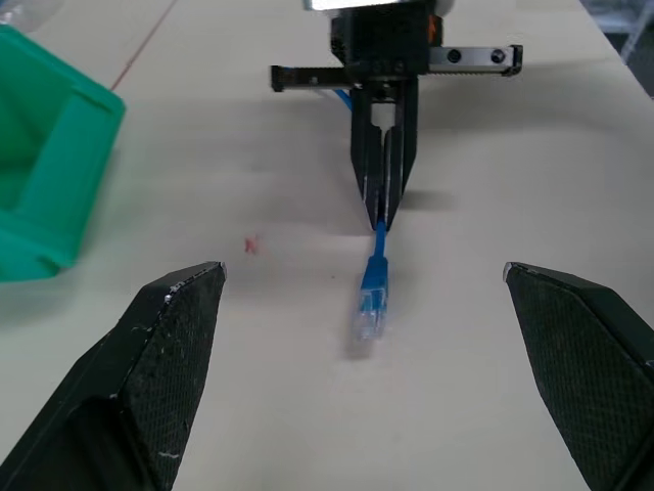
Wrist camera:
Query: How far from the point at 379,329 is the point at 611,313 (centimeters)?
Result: ~11.5 centimeters
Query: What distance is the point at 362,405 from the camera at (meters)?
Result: ~0.160 meters
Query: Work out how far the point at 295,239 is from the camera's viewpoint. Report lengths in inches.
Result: ~8.3 inches
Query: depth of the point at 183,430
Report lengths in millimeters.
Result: ~73 millimeters
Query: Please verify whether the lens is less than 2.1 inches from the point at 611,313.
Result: no
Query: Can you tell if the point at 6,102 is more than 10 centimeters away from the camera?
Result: yes
